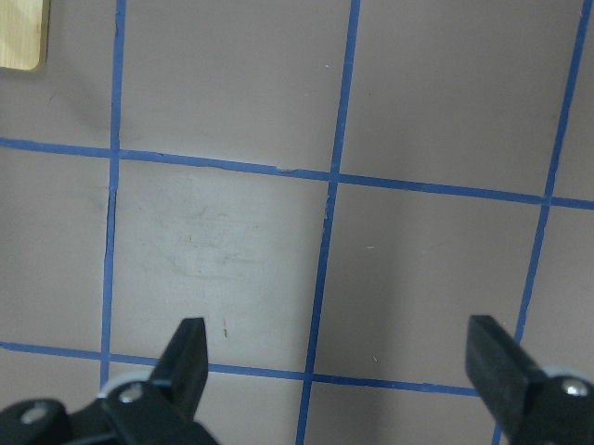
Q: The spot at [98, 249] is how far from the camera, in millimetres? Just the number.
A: 479
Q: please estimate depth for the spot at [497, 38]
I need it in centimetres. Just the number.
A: 44.8
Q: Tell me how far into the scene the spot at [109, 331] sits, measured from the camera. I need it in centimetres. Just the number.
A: 49.5
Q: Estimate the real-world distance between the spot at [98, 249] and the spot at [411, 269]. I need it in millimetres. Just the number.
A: 348
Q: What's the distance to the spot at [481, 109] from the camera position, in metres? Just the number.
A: 0.460
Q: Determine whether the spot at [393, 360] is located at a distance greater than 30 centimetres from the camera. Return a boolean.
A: True
